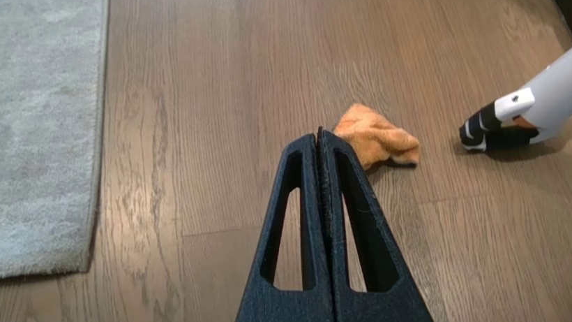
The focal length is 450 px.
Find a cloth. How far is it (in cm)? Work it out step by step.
Location: (376, 139)
Opposite edges: (339, 120), (406, 164)
Span in the image = √((406 - 339)² + (164 - 120)²) = 80 px
Physical span ≈ 13.4 cm
Distance from the camera = focal length · physical span / span in the image = 450 · 13.4 / 80 = 75.4 cm
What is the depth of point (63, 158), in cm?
77.8
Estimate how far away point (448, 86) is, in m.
0.815
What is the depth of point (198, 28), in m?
0.900
